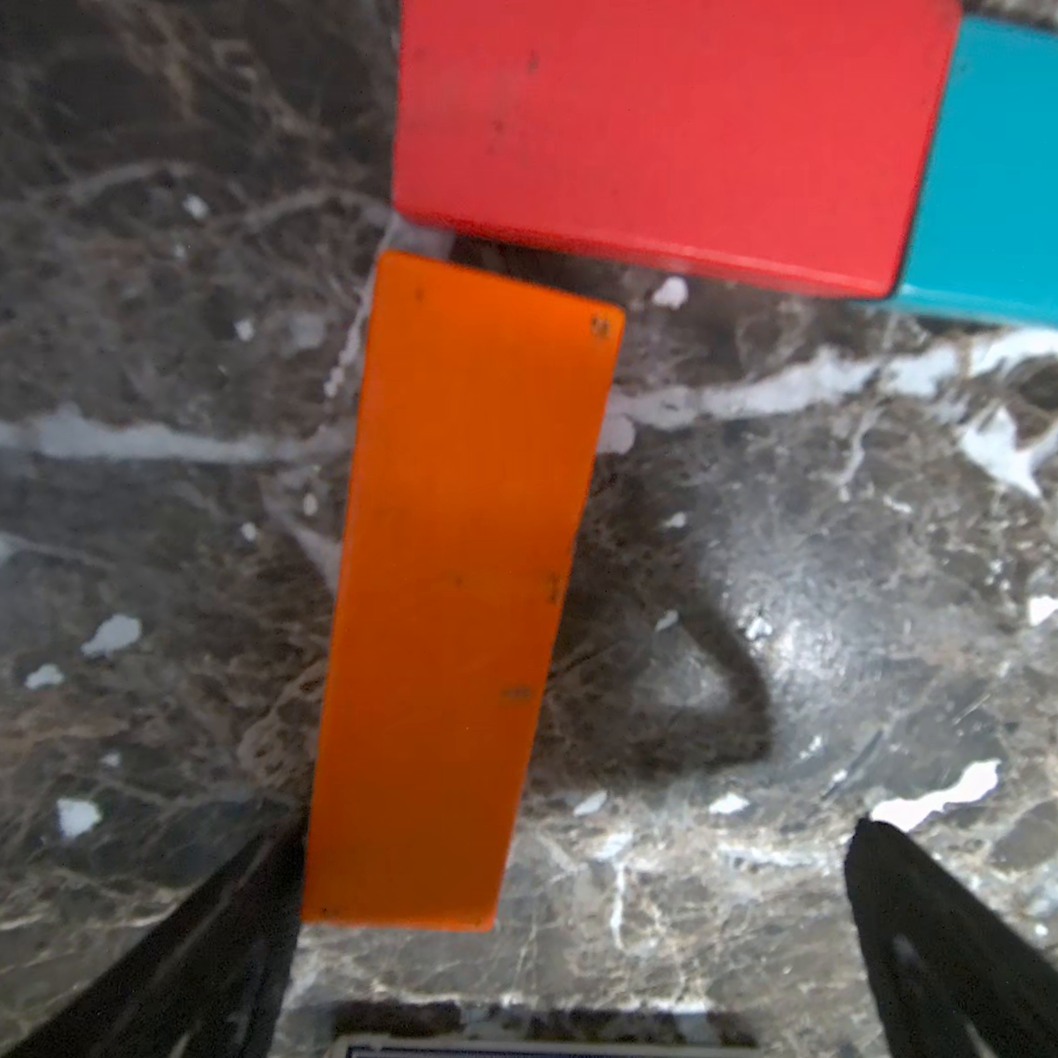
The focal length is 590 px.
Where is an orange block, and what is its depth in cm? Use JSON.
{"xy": [491, 358], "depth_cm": 6.9}
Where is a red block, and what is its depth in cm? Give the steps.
Pixel: (709, 137)
Edges: (398, 117), (927, 149)
Size in the image = sqrt((927 - 398)^2 + (149 - 117)^2) = 530 px
Actual size ≈ 6.0 cm
Depth = focal length * actual size / size in the image = 590 * 6.0 / 530 = 6.7 cm
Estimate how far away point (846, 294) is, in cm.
7.5
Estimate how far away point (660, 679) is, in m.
0.101
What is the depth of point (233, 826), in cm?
9.7
